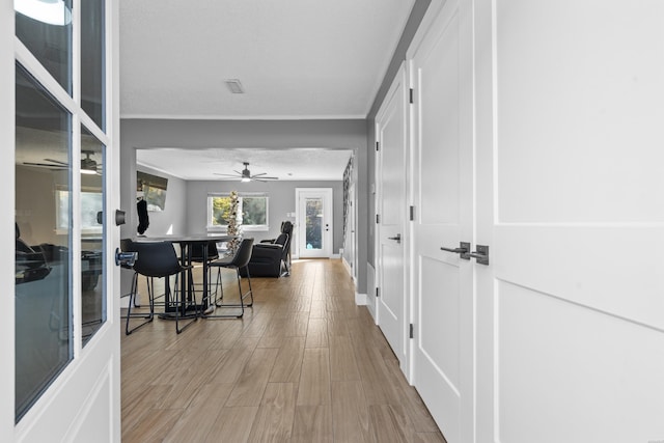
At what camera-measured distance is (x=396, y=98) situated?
2.55 metres

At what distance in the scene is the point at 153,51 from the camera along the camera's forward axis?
2748mm

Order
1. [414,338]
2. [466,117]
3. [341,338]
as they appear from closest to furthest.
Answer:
[466,117] → [414,338] → [341,338]

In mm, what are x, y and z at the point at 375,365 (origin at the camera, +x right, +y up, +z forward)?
(298, -997, 2422)

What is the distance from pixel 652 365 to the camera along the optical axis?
63 cm

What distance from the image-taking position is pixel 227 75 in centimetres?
319

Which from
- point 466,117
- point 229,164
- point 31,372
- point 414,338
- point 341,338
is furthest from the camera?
point 229,164

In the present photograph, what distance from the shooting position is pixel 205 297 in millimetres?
3871

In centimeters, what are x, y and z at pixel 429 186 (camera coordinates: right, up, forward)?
(52, 19, 187)

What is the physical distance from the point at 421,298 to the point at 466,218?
0.78 meters

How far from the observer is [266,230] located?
10180mm

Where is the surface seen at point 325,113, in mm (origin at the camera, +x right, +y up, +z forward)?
(-82, 1309, 4250)

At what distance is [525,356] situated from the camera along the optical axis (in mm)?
1005

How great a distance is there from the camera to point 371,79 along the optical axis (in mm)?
3287

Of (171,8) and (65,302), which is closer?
(65,302)

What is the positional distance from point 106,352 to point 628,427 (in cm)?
128

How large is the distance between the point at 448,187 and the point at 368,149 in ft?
9.18

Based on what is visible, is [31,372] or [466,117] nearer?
[31,372]

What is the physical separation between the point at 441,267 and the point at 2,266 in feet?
5.18

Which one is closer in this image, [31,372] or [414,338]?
[31,372]

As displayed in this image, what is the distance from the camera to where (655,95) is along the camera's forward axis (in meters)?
0.63

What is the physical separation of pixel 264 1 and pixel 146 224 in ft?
16.7

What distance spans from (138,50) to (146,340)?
93.2 inches
